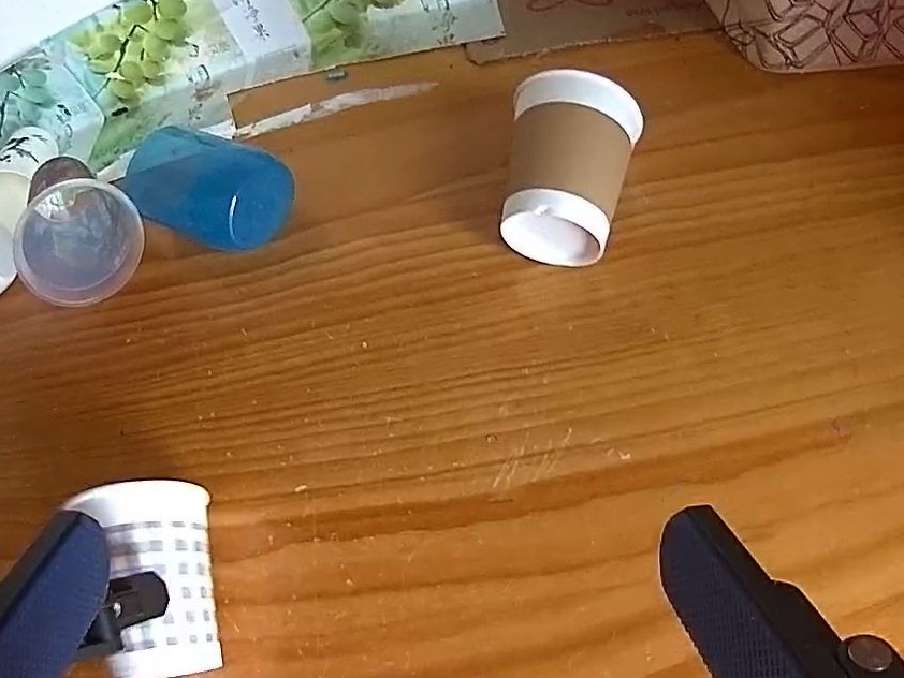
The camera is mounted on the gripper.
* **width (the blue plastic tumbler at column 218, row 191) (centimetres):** 6
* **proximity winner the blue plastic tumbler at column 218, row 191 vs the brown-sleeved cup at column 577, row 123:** brown-sleeved cup
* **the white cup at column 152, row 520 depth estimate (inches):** 10
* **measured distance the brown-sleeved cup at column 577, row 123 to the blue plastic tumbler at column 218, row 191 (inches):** 8
